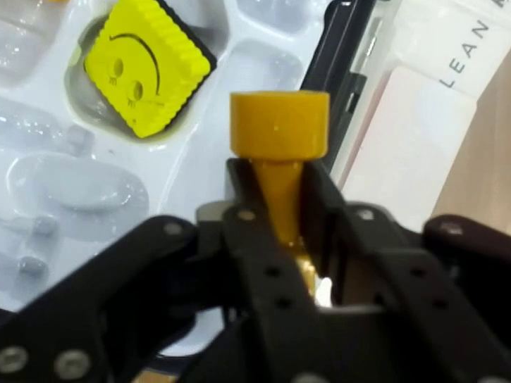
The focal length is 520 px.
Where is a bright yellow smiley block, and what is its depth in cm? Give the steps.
Position in the image: (151, 61)
Edge pixels: (107, 21), (183, 105)
Apparent size = √((183 − 107)² + (105 − 21)²) = 113 px
Real size ≈ 5.1 cm
Depth = focal length × real size ÷ apparent size = 520 × 5.1 ÷ 113 = 23.5 cm
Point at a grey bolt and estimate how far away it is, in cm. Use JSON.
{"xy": [72, 360], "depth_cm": 8.5}
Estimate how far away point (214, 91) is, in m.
0.255
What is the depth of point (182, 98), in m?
0.229
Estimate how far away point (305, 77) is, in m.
0.269
